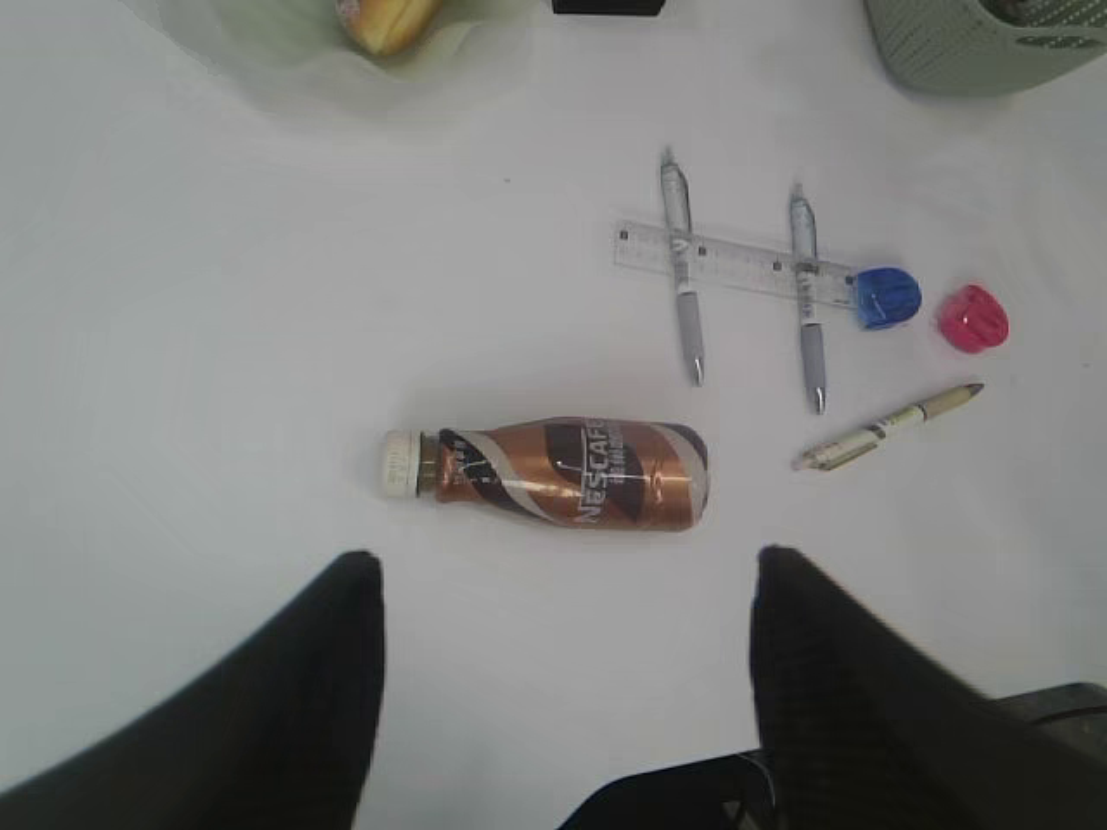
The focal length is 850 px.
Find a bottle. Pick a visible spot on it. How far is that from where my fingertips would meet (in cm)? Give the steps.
Where the fingertips would meet: at (571, 610), depth ≈ 12.0 cm
Bottle: at (559, 471), depth ≈ 41.3 cm
Ahead = object depth − fingertip depth = 41.3 − 12.0 = 29.3 cm
Right of the fingertips ≈ 0.0 cm
Down from the fingertips ≈ 0.9 cm
Straight-line distance = √(ahead² + right² + down²) = √(29.3² + 0.0² + 0.9²) = 29.3 cm
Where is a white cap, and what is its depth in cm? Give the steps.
Position in the image: (402, 445)
Edge pixels: (400, 431), (400, 497)
Apparent size = 497 − 431 = 66 px
Actual size ≈ 3.2 cm
Depth = focal length × actual size / apparent size = 850 × 3.2 / 66 = 41.2 cm
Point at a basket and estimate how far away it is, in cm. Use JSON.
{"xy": [947, 47], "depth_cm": 53.9}
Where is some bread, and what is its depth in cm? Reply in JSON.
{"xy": [386, 26], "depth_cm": 45.1}
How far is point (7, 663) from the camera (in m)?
0.383
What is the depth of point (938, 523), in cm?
52.2
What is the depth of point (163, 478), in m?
0.415
